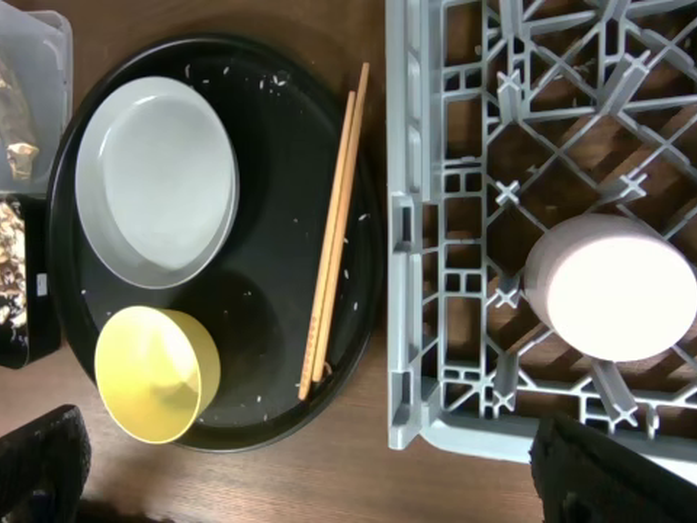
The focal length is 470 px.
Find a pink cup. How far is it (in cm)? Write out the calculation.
Pixel: (610, 288)
Edges: (565, 342), (656, 234)
Size in the image = √((656 − 565)² + (342 − 234)²) = 141 px
Actual size ≈ 6.0 cm
Distance = focal length × actual size ÷ size in the image = 470 × 6.0 ÷ 141 = 20.0 cm
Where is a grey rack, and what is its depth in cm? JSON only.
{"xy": [472, 218], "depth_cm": 32.1}
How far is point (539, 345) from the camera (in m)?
0.315
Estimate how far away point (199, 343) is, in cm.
40.2
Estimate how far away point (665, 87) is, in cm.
27.1
